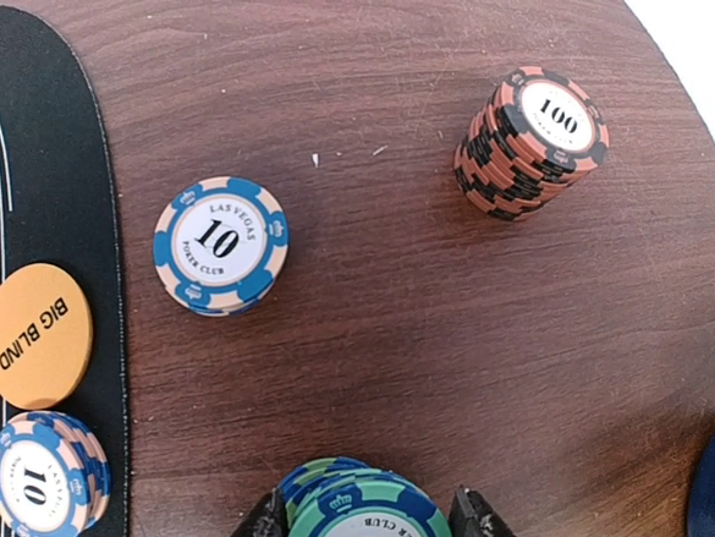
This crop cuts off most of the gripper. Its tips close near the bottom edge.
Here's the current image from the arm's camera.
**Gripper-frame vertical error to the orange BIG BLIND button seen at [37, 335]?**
1.2 inches up

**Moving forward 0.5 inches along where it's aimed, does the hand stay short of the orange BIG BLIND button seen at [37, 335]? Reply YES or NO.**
YES

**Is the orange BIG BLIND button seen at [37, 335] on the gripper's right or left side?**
left

